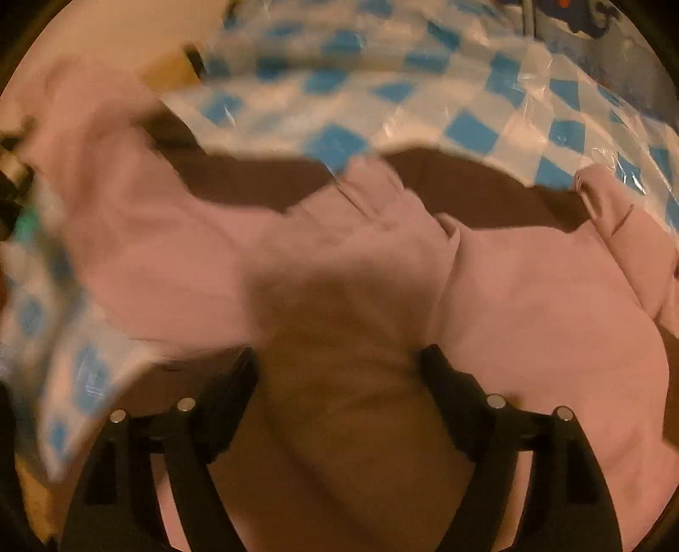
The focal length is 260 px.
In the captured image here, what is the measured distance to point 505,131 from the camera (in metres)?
0.226

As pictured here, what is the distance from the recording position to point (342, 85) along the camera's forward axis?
11.02 inches

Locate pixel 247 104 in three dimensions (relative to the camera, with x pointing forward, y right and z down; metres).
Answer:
(0.301, -0.139, -0.261)

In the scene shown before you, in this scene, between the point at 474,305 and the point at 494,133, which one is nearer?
the point at 474,305

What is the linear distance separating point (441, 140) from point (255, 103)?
0.870ft

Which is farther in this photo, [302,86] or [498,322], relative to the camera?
[302,86]

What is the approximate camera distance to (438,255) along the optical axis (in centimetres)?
13.9

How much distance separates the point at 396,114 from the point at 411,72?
86 millimetres

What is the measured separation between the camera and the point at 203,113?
11.35 inches

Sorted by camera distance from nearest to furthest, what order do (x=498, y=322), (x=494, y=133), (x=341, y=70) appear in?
(x=498, y=322) < (x=494, y=133) < (x=341, y=70)

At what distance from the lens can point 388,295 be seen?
0.439 ft

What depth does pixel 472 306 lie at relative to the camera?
0.421 ft

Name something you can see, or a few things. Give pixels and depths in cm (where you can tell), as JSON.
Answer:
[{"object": "blue-and-white checked plastic cover", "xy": [467, 128], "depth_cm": 23.4}, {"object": "large pale pink garment", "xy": [531, 297]}]

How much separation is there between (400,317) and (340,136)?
217mm

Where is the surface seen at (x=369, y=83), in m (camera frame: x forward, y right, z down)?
(0.269, 0.036, -0.261)

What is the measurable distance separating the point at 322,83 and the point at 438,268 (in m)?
0.320

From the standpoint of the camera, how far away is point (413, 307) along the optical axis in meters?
0.131

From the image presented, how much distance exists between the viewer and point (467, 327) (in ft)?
0.412
